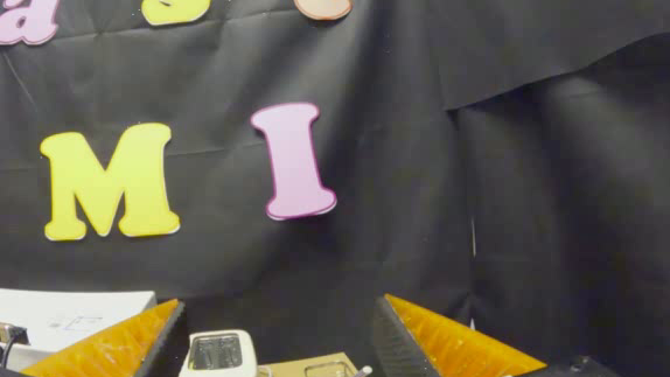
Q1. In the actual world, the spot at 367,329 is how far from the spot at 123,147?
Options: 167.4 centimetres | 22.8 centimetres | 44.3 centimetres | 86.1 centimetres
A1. 86.1 centimetres

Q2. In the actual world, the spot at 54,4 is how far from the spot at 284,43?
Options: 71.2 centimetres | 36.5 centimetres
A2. 71.2 centimetres

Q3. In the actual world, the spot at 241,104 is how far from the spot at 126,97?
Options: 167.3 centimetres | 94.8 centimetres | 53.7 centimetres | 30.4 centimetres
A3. 30.4 centimetres

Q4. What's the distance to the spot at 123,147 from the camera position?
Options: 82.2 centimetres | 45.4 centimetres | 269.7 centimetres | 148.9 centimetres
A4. 82.2 centimetres

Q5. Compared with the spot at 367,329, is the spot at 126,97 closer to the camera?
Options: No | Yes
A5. Yes

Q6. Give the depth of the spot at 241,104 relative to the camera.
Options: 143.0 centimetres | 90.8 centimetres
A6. 90.8 centimetres

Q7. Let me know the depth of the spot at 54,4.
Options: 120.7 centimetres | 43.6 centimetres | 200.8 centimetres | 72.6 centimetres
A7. 72.6 centimetres

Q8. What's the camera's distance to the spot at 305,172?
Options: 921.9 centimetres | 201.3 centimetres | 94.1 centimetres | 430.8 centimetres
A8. 94.1 centimetres

